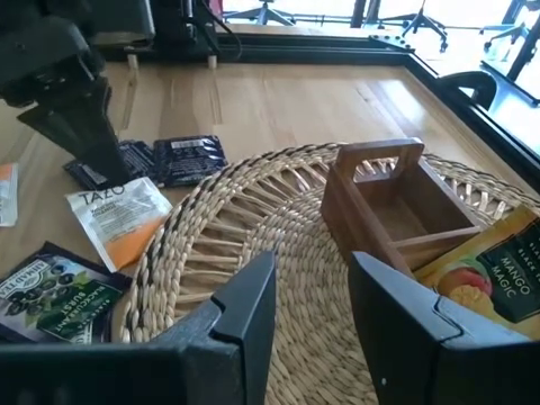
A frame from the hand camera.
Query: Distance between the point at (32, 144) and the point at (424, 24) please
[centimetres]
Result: 368.1
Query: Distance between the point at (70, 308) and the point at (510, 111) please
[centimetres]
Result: 303.7
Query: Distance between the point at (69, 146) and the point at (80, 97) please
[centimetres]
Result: 4.1
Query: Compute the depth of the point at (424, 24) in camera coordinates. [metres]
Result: 3.260
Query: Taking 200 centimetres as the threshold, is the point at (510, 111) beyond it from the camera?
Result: Yes
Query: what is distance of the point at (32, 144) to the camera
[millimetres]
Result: 358
